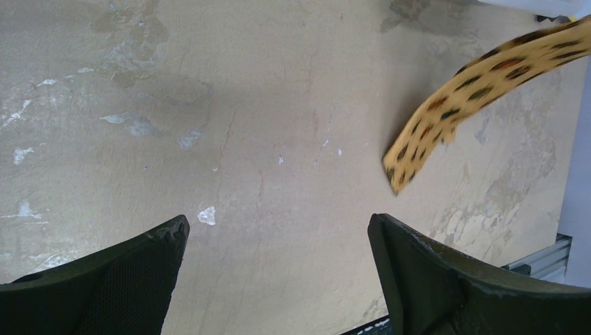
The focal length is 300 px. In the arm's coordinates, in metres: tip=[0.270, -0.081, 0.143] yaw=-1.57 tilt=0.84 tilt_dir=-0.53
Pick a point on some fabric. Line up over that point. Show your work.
Fabric: pixel (550, 47)
Going straight down, the gripper lands at: (216, 180)
Offset right in the image ≈ 0.249 m
Offset up in the image ≈ 0.117 m
Image right, in the arm's axes = (cos(yaw), sin(yaw)) = (cos(-1.57), sin(-1.57)) = (0.001, -1.000)
Image up, in the arm's axes = (-sin(yaw), cos(yaw)) = (1.000, 0.001)
Move = offset right · image right + offset up · image up = 0.249 · (0.001, -1.000) + 0.117 · (1.000, 0.001) = (0.117, -0.249) m
Goal = tip + move = (0.270, -0.081) + (0.117, -0.249) = (0.387, -0.330) m
Distance to move = √(0.117² + (-0.249)²) = 0.275 m
Already lined up (within 0.02 m)? 0.275 ≥ 0.02, so no
